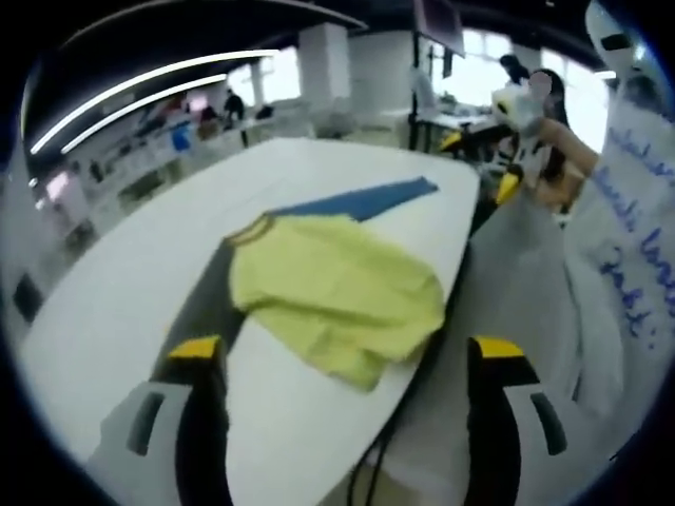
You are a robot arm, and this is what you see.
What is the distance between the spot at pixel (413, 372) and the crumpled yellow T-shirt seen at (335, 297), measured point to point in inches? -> distance from the spot at pixel (413, 372) to the crumpled yellow T-shirt seen at (335, 297) is roughly 5.7 inches
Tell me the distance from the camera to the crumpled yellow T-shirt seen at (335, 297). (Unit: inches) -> Looking through the camera, the crumpled yellow T-shirt seen at (335, 297) is about 12.0 inches away.
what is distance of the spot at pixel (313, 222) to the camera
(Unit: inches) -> The range from the camera to the spot at pixel (313, 222) is 18.2 inches.
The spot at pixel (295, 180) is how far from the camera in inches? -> The camera sees the spot at pixel (295, 180) at a depth of 26.4 inches.
